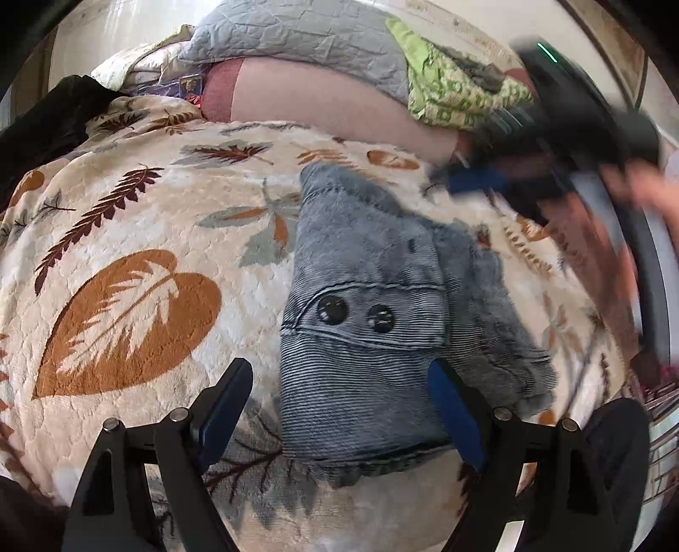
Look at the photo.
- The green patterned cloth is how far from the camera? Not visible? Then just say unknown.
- 42.6 centimetres
